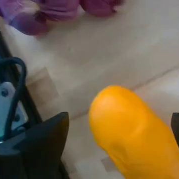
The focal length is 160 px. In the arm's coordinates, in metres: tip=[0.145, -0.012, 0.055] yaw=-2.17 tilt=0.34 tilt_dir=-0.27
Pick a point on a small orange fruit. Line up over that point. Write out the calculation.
Small orange fruit: at (137, 132)
Spot straight below the gripper: (122, 112)
Error right in the picture ≈ 0.013 m
Error up in the picture ≈ -0.015 m
Picture right, in the arm's axes = (cos(yaw), sin(yaw)) = (cos(-2.17), sin(-2.17)) = (-0.564, -0.826)
Picture up, in the arm's axes = (-sin(yaw), cos(yaw)) = (0.826, -0.564)
Move = error right × picture right + error up × picture up = 0.013 × (-0.564, -0.826) + (-0.015) × (0.826, -0.564) = (-0.020, -0.002) m
Target = tip + move = (0.145, -0.012) + (-0.020, -0.002) = (0.125, -0.014) m
Length of the move = √((-0.020)² + (-0.002)²) = 0.02010 m
Lined up to begin with (within 0.02 m)? 0.02010 ≥ 0.02, so no
